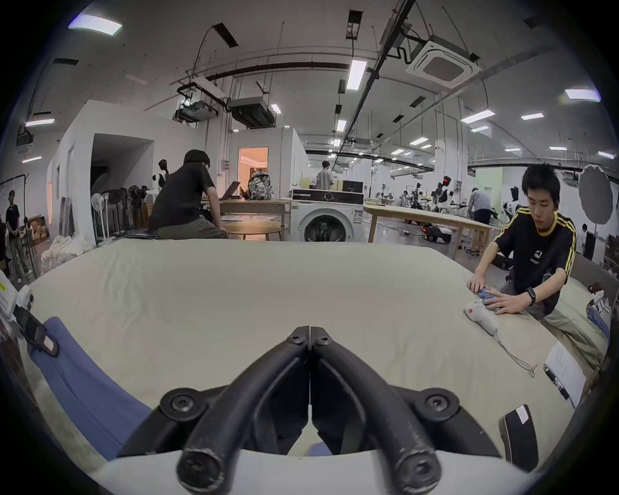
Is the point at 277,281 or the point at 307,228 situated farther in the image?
the point at 307,228

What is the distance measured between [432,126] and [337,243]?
7.75m

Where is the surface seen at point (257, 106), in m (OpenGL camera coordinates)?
(-1.480, 4.016, -4.097)

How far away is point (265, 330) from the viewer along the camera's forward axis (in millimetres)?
349

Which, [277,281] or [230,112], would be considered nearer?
[277,281]

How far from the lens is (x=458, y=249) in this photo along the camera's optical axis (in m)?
3.19

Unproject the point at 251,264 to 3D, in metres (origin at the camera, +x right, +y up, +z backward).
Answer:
(-0.216, -0.065, -0.668)

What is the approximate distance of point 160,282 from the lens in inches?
17.88

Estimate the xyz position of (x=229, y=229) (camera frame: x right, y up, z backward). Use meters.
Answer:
(-0.799, 0.180, -1.733)

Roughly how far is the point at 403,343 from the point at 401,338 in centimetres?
1.6

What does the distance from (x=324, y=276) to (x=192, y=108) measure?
6.28 metres

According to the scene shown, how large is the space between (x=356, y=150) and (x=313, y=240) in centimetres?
757.9

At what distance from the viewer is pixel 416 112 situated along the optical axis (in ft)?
19.56

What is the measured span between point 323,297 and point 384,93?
8.20 metres

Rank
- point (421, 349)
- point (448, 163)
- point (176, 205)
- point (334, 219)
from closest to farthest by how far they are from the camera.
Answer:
point (421, 349)
point (176, 205)
point (334, 219)
point (448, 163)

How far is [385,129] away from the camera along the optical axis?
705.5 centimetres

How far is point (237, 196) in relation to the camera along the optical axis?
183.0 cm

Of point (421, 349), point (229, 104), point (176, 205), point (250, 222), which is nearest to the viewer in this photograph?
point (421, 349)

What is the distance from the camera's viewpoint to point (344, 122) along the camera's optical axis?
5.71 meters

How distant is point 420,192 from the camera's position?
5641mm

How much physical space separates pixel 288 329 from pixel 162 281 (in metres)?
0.45

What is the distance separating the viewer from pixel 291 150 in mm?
5819
